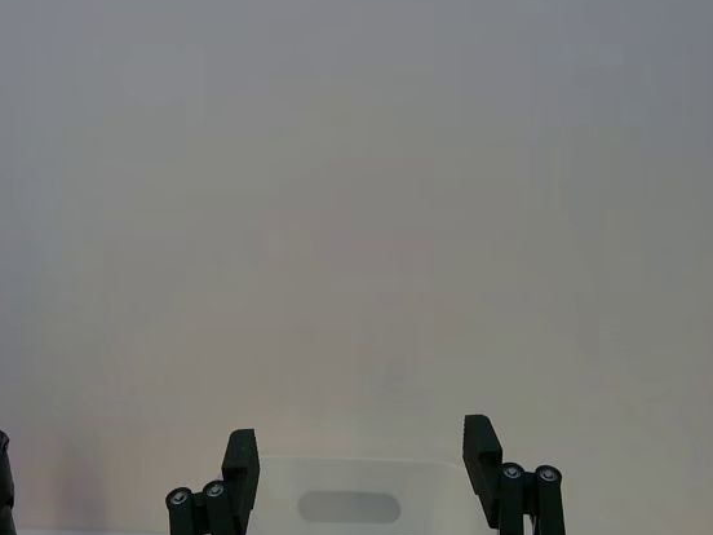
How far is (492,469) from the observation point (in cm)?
14.5

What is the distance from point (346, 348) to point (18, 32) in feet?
1.052

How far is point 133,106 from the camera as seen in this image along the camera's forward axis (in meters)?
0.351

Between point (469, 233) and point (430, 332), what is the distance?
0.084 metres

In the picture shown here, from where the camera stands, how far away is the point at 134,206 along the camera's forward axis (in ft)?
1.228

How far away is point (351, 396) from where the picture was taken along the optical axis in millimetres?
419

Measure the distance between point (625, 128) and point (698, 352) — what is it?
188mm

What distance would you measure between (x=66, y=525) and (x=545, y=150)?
1.737 feet

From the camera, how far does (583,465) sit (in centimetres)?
43.4

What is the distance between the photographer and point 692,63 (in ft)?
1.072

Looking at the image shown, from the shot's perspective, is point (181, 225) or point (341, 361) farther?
point (341, 361)

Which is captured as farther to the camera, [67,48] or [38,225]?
[38,225]

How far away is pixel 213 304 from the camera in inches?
15.64

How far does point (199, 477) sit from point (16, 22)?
38.1cm

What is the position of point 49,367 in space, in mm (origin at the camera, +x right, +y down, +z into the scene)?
(-258, 84, 419)

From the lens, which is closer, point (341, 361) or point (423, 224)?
point (423, 224)

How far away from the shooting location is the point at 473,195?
0.363 meters

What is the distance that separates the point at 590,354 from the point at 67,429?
0.445 m

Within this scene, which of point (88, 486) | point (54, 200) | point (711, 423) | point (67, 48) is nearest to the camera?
point (67, 48)

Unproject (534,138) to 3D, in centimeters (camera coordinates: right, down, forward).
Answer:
(12.1, -8.7, 34.7)

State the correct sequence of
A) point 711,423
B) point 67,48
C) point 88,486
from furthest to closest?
point 88,486 > point 711,423 > point 67,48

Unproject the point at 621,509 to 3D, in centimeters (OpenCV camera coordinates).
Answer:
(23.4, 21.4, 44.7)

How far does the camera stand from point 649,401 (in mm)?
412
